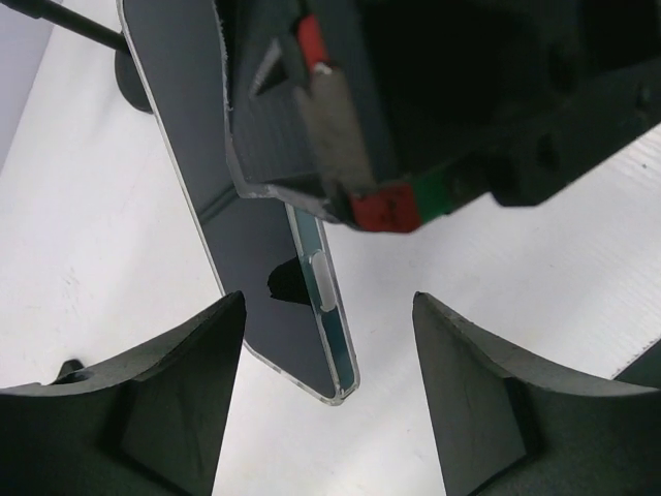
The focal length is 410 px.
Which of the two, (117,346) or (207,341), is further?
(117,346)

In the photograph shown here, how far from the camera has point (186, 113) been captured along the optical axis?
0.456 ft

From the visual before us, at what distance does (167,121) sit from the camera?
0.152 m

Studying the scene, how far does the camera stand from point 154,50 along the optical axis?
5.28 inches

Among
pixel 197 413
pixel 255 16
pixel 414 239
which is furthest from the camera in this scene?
pixel 414 239

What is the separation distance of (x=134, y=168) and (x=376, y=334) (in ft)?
1.082

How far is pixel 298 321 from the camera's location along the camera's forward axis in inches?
5.59

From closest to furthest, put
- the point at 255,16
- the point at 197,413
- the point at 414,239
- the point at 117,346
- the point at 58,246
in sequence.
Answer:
the point at 255,16, the point at 197,413, the point at 414,239, the point at 117,346, the point at 58,246

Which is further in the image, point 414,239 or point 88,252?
point 88,252

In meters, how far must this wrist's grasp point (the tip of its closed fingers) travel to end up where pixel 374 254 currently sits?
0.178

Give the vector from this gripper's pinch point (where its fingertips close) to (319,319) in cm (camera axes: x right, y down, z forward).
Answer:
(-0.3, 0.4, -1.7)

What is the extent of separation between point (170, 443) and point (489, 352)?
0.070m

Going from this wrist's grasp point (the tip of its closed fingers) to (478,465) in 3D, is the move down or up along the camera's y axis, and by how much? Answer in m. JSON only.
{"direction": "down", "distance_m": 0.027}

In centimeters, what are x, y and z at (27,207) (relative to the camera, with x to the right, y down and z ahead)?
(-42.8, -6.6, 56.2)

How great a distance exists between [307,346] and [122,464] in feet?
0.273

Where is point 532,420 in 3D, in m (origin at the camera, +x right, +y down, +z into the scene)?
(0.030, 0.025, 0.061)

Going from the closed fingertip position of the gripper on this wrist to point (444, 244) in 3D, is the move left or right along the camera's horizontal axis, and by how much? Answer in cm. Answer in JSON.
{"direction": "right", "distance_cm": 8.4}

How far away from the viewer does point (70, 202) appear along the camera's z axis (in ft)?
1.685

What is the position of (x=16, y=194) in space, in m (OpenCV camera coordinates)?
(-0.455, -0.086, 0.576)

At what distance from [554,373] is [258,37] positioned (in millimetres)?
85

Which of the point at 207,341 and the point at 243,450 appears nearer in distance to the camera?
the point at 207,341

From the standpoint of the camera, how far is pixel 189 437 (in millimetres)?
93

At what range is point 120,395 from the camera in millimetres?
63

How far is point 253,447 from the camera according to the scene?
38.7 centimetres

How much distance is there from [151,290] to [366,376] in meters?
0.263

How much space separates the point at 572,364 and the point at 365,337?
0.482 ft

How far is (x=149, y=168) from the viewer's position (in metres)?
0.443
